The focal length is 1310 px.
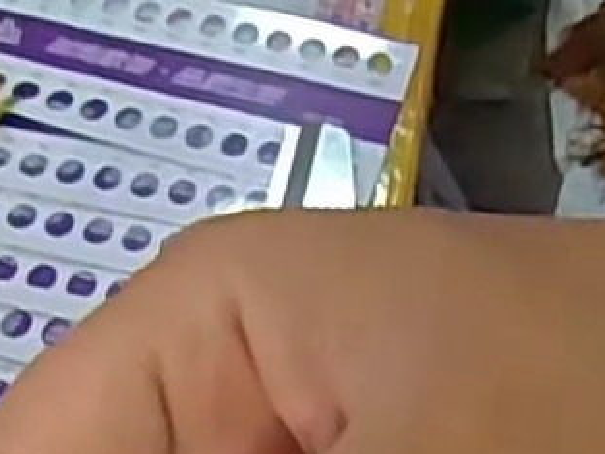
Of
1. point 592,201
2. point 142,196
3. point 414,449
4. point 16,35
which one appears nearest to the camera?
point 414,449

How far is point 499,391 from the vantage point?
0.512ft

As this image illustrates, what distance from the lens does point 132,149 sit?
467 mm

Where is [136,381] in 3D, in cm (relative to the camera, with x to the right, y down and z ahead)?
(-2.1, 1.9, 16.6)

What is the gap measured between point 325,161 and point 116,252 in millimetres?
84

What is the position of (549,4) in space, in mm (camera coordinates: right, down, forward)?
(271, -244, 1436)

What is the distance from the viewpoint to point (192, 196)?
1.504ft

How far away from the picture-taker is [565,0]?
56.57 inches

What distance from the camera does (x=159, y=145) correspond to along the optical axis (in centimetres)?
47.0

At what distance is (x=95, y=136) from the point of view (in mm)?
470

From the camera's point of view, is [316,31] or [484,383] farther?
[316,31]

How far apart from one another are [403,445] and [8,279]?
298mm

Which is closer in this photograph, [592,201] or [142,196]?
[142,196]

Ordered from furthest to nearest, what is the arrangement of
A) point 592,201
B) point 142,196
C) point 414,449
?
point 592,201
point 142,196
point 414,449

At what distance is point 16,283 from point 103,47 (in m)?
0.114

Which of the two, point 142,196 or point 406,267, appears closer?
point 406,267

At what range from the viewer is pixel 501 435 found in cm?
15.3

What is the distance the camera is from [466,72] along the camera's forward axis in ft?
4.246

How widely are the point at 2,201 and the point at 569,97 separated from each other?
96.2cm

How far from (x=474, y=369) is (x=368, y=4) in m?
0.378

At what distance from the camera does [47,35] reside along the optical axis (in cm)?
50.4

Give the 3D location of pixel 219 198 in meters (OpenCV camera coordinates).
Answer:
(-0.029, -0.010, 0.462)
